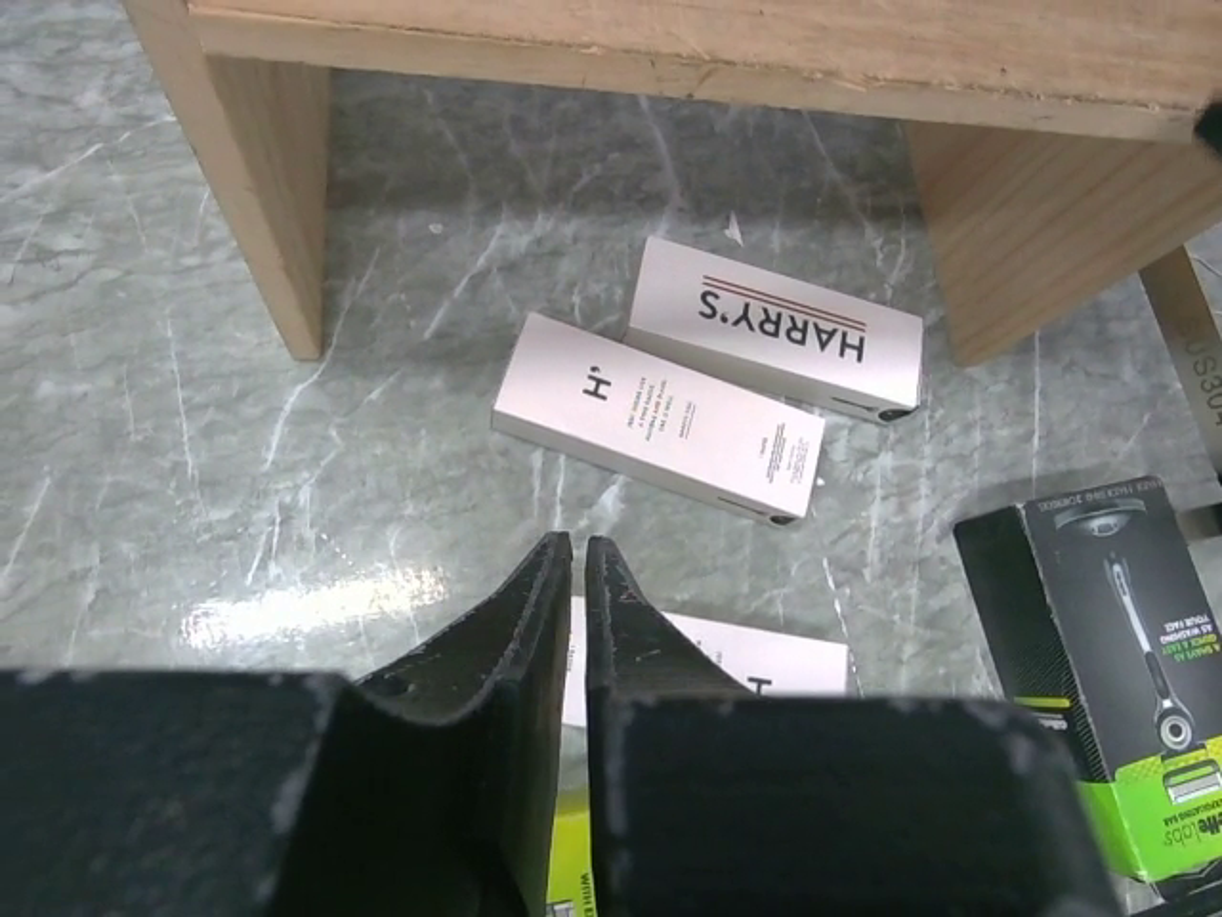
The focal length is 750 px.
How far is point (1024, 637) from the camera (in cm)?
38.8
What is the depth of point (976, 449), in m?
0.449
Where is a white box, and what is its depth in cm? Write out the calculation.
Pixel: (587, 396)
Edges: (507, 368), (813, 475)
Size in the image = sqrt((813 - 507)**2 + (475 - 368)**2) = 324 px
Physical size ~ 16.4 cm
Distance = focal length * physical size / size in the image = 750 * 16.4 / 324 = 38.0 cm
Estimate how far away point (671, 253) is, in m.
0.402
